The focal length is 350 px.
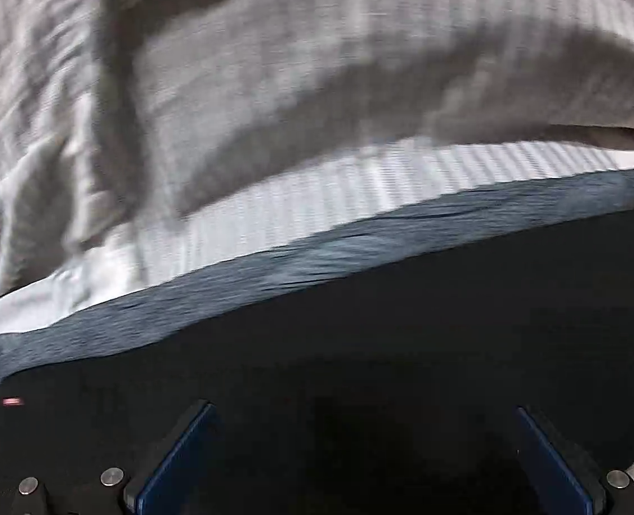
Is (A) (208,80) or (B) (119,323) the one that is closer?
(A) (208,80)

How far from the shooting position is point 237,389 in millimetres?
152

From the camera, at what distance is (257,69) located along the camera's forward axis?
0.15 m

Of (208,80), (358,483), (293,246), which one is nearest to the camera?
(358,483)

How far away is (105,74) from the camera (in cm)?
13.0

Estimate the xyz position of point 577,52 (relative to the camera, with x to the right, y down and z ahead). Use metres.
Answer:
(0.130, -0.117, 0.119)

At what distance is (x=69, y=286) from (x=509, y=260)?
293 mm

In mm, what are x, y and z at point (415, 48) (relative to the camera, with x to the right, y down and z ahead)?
(42, -100, 136)

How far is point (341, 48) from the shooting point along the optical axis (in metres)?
0.14

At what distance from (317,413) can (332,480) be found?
0.098 feet

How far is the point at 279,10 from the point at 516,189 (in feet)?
0.52

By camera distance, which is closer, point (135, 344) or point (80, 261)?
point (135, 344)

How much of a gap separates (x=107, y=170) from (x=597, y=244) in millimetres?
282

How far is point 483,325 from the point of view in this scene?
0.444 feet

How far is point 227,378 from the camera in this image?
157 millimetres

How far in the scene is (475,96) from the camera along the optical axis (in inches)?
6.49

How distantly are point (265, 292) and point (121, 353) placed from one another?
0.10 metres

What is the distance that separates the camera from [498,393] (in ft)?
0.39

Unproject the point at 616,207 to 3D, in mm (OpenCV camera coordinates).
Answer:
(181, -39, 152)

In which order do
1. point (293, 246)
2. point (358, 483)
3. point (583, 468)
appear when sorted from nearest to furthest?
point (583, 468)
point (358, 483)
point (293, 246)

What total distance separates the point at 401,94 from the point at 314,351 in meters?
0.14

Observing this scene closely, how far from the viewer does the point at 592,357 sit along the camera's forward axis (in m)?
0.12

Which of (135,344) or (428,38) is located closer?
(428,38)
